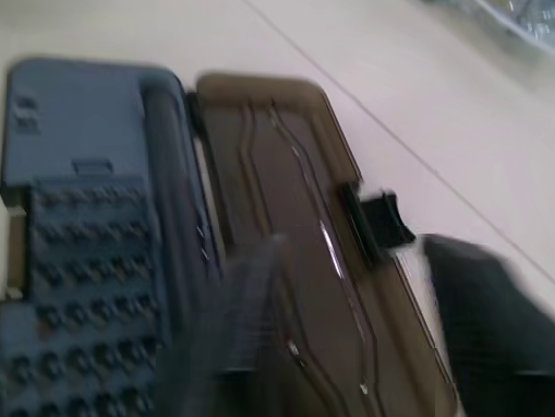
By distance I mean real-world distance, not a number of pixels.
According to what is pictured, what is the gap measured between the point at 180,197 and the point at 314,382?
9.7cm

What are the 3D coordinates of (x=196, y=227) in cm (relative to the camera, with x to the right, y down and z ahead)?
(-3.3, 0.8, 18.2)

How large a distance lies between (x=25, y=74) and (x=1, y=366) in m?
0.14

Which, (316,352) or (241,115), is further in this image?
(241,115)

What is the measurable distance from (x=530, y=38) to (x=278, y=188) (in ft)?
1.17

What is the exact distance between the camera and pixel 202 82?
257mm

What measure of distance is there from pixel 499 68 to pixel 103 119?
0.40 metres

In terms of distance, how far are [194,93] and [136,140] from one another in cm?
5.7

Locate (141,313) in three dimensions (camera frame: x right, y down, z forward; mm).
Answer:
(-50, 39, 157)

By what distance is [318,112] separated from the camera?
28.0cm

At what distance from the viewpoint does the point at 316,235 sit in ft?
0.74

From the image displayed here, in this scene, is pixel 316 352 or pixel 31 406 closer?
pixel 31 406

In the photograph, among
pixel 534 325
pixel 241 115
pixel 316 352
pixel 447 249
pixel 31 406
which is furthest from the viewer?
pixel 241 115

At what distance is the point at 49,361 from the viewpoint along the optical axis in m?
0.14

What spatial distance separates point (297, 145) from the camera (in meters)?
0.26

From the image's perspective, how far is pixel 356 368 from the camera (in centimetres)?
18.6

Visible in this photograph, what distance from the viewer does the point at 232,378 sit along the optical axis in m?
0.06

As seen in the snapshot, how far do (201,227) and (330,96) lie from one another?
175mm

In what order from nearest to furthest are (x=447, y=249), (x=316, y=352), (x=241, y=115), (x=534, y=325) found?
1. (x=534, y=325)
2. (x=447, y=249)
3. (x=316, y=352)
4. (x=241, y=115)

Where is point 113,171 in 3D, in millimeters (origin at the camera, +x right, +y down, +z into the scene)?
(-71, -16, 191)

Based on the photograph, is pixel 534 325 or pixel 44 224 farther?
pixel 44 224

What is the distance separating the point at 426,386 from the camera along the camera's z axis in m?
0.19

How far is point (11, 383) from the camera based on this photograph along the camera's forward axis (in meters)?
0.13
